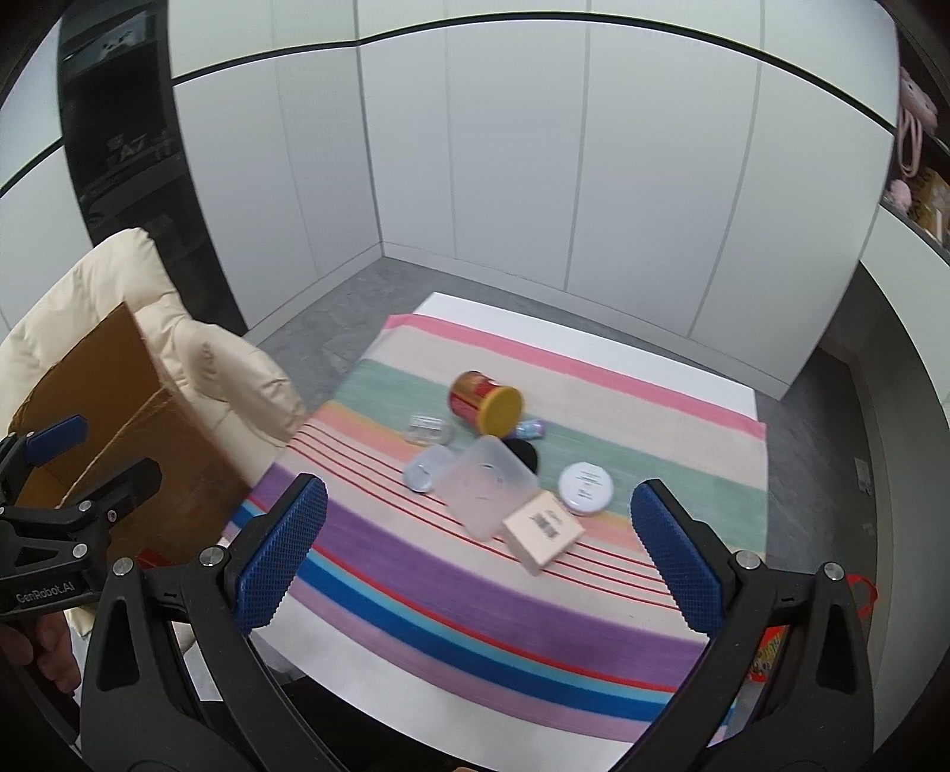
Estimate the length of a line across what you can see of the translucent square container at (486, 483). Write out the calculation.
Real size: about 7.9 cm
Opposite edges: (456, 516), (516, 456)
Size in pixels = sqrt((516 - 456)^2 + (516 - 456)^2) = 85 px
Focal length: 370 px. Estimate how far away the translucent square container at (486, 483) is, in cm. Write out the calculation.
Distance from the camera = focal length * real size / size in pixels = 370 * 7.9 / 85 = 34.4 cm
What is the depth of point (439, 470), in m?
0.358
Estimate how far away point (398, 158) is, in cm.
124.2
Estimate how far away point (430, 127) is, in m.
1.079
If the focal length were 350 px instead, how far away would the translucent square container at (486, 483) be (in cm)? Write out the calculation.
Distance from the camera = focal length * real size / size in pixels = 350 * 7.9 / 85 = 32.5 cm
